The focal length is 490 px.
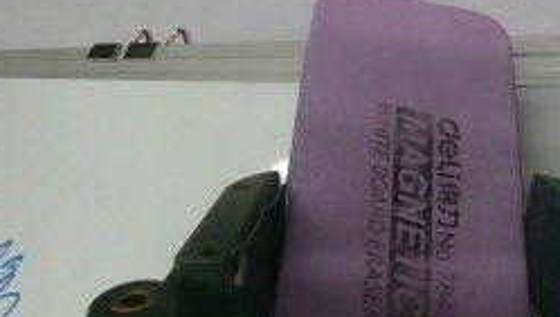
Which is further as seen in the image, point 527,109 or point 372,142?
point 527,109

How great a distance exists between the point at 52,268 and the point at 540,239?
18.0cm

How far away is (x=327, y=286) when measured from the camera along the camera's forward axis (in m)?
0.086

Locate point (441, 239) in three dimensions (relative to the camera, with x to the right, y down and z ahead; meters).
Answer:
(0.030, 0.015, 0.088)

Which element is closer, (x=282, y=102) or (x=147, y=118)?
(x=282, y=102)

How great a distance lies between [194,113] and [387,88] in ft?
0.357

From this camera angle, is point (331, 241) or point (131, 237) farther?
point (131, 237)

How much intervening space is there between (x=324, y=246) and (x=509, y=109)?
5.2 centimetres

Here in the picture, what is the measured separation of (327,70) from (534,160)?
0.204 feet

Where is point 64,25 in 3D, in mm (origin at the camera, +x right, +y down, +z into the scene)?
(-120, -75, 303)

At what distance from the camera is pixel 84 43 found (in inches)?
11.12

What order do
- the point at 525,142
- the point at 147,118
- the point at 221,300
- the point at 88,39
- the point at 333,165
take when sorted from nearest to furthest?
the point at 221,300 < the point at 333,165 < the point at 525,142 < the point at 147,118 < the point at 88,39

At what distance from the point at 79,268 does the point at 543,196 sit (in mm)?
167

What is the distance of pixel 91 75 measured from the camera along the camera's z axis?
24.5 cm

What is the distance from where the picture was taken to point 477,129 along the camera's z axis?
9.9 centimetres

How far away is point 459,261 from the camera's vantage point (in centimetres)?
8.6

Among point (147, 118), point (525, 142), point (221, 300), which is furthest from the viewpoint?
point (147, 118)

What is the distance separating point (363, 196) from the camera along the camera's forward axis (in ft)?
0.304

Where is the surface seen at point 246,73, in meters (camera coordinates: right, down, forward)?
(-0.012, -0.032, 0.193)

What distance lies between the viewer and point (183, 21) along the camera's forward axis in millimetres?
248

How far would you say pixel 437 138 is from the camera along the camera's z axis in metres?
0.097

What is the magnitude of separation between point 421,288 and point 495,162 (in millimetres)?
31

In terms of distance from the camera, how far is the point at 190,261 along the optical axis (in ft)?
0.232
